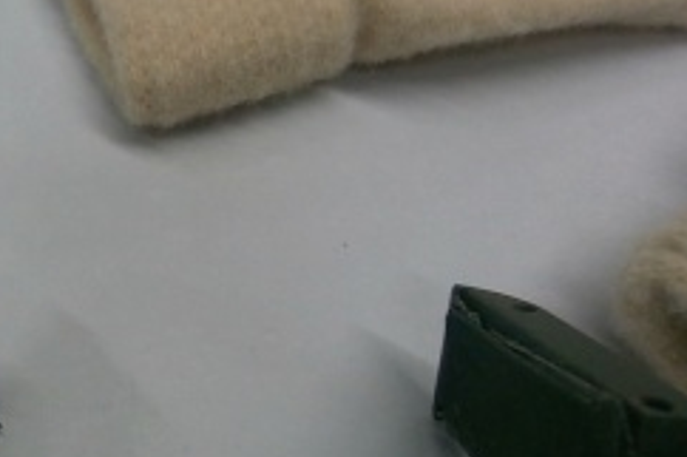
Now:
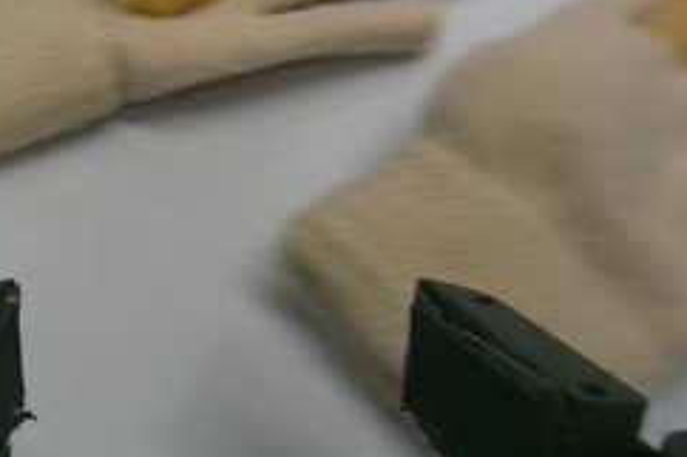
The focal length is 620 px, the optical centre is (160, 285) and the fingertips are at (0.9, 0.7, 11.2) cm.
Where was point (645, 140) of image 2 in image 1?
out of view
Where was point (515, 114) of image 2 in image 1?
out of view
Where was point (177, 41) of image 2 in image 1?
out of view
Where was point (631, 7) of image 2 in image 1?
out of view
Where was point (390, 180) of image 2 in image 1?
out of view
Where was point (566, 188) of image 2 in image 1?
out of view
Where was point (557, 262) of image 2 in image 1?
out of view
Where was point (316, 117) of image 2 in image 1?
[598, 104]
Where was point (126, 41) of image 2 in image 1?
out of view
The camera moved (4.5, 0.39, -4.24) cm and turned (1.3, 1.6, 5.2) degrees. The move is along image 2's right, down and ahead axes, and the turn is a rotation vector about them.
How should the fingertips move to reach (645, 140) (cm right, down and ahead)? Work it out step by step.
Same point in image 1: out of view, so can't triangulate
Depth by eye ≈ 14.7 cm
Right of the camera = (x - centre x) * depth / focal length = (645 - 160) * 14.7 / 620 = 11.5 cm
Down from the camera = (y - centre y) * depth / focal length = (140 - 285) * 14.7 / 620 = -3.4 cm
From the fingertips = (right, down, depth) - fingertips = (11.5, -3.4, 14.7) - (0.9, 0.7, 11.2) = (10.6, -4.1, 3.5) cm
Would the fingertips close on that exact spot? no
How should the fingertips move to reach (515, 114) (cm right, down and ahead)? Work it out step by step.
Same point in image 1: out of view, so can't triangulate
Depth by eye ≈ 14.5 cm
Right of the camera = (x - centre x) * depth / focal length = (515 - 160) * 14.5 / 620 = 8.3 cm
Down from the camera = (y - centre y) * depth / focal length = (114 - 285) * 14.5 / 620 = -4.0 cm
From the fingertips = (right, down, depth) - fingertips = (8.3, -4.0, 14.5) - (0.9, 0.7, 11.2) = (7.4, -4.7, 3.3) cm
Would the fingertips close on that exact spot? no
